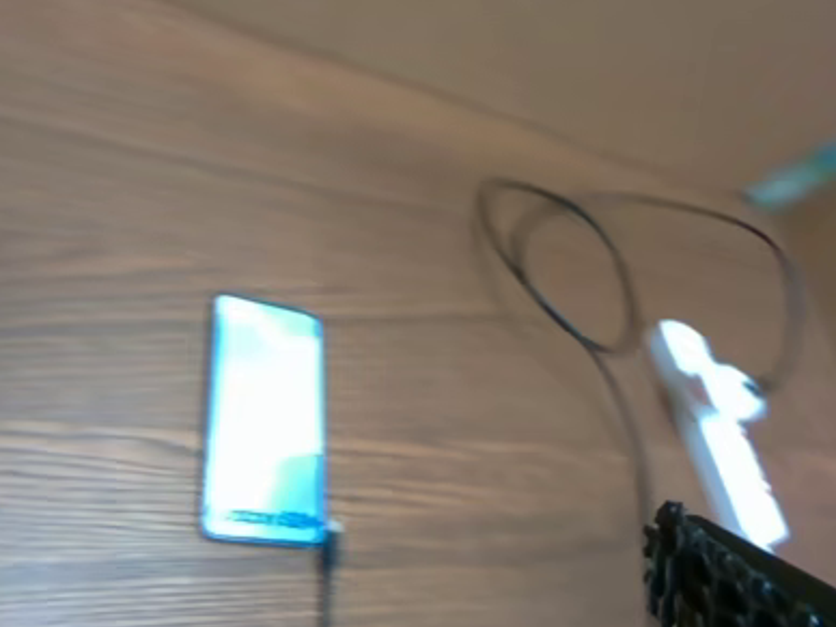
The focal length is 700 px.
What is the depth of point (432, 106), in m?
0.705
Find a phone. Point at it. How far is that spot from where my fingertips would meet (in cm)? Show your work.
Where the fingertips would meet: pixel (318, 542), depth ~ 9.5 cm
Phone: pixel (263, 507), depth ~ 41.0 cm
Ahead = object depth - fingertip depth = 41.0 - 9.5 = 31.5 cm
Right of the fingertips ~ -3.5 cm
Down from the fingertips ~ 9.1 cm
Total distance = sqrt(ahead**2 + right**2 + down**2) = sqrt(31.5**2 + (-3.5)**2 + 9.1**2) = 33.0 cm
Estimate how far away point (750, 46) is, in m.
0.733
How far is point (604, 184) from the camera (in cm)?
80.7
